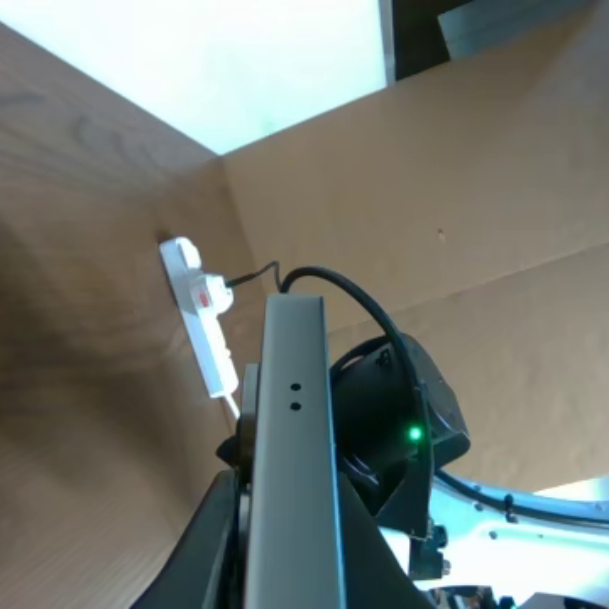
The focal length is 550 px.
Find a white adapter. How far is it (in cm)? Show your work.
Pixel: (203, 295)
Edges: (183, 237), (235, 387)
Size in pixels = √((235 - 183)² + (387 - 237)²) = 159 px
Physical size ≈ 20.9 cm
Depth = focal length × physical size / size in pixels = 550 × 20.9 / 159 = 72.3 cm
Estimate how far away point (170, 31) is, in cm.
63.3
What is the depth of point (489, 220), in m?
1.018
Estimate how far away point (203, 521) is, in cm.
7.4
